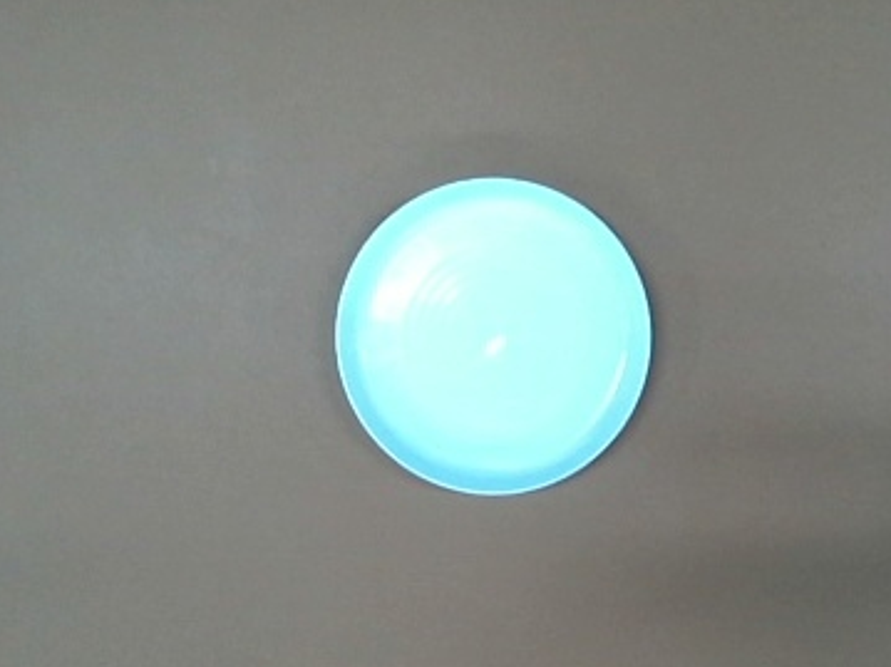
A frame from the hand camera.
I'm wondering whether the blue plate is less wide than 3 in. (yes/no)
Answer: no
